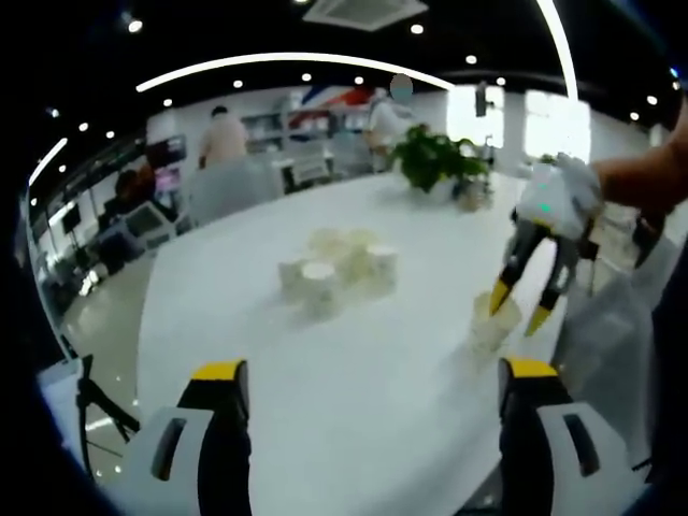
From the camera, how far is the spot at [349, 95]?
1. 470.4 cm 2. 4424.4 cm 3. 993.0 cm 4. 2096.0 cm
1. 470.4 cm

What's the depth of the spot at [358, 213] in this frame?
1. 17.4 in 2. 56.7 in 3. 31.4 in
3. 31.4 in

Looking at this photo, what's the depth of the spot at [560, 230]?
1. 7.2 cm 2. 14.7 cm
2. 14.7 cm

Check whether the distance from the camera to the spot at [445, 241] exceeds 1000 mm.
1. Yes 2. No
2. No

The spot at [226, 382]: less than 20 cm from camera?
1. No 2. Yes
2. Yes

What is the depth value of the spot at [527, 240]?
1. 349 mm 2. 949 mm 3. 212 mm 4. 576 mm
3. 212 mm

